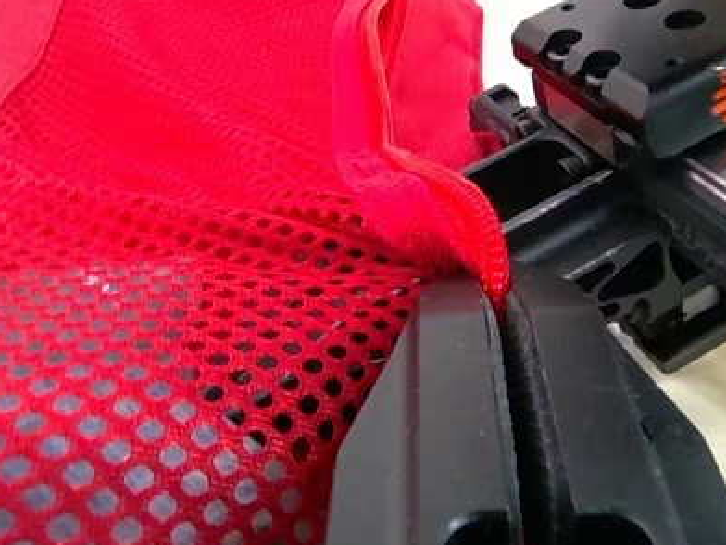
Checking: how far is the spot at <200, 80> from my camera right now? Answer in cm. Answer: The spot at <200, 80> sits about 18 centimeters away.
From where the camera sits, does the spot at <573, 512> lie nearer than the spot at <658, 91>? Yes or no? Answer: Yes
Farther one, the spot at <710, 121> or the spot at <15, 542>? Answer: The spot at <710, 121> is further.
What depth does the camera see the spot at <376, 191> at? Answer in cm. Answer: Looks like 11 centimeters.
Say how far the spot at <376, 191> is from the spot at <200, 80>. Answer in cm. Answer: 9 centimeters
